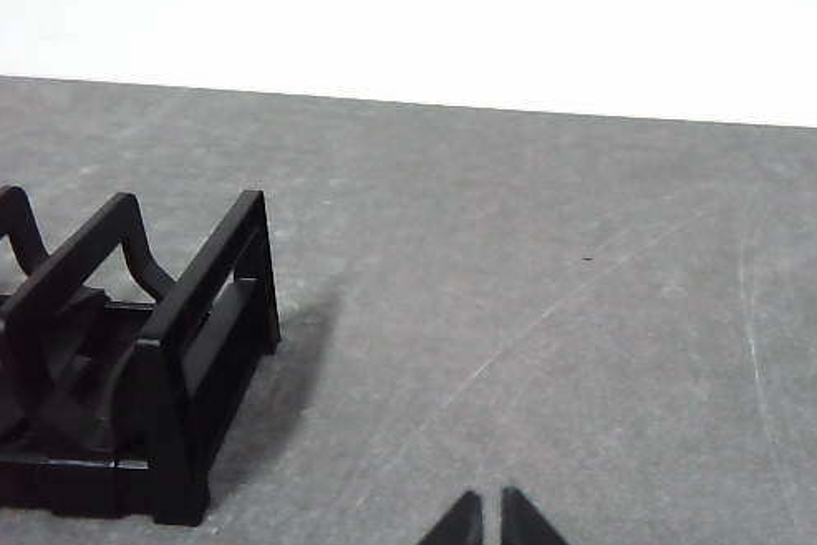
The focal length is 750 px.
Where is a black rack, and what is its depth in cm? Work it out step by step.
Pixel: (90, 403)
Opposite edges: (109, 516), (113, 198)
Apparent span = √((113 - 109)² + (516 - 198)²) = 318 px
True span ≈ 12.6 cm
Depth = focal length · true span / apparent span = 750 · 12.6 / 318 = 29.7 cm
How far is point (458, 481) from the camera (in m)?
0.292
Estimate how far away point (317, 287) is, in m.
0.407
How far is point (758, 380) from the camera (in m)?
0.362
